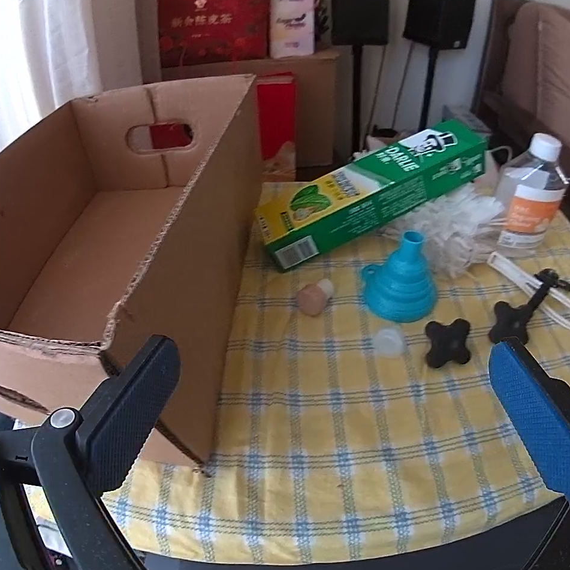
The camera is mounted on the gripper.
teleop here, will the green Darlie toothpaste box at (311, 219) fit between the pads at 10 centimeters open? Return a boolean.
True

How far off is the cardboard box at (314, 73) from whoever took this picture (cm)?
72.6 centimeters, roughly.

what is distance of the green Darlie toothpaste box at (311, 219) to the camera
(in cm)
Depth: 32.3 centimeters.

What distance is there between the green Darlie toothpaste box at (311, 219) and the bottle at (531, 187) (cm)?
Best guess: 21.2 centimeters.

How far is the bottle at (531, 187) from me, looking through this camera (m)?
0.317 meters from the camera.

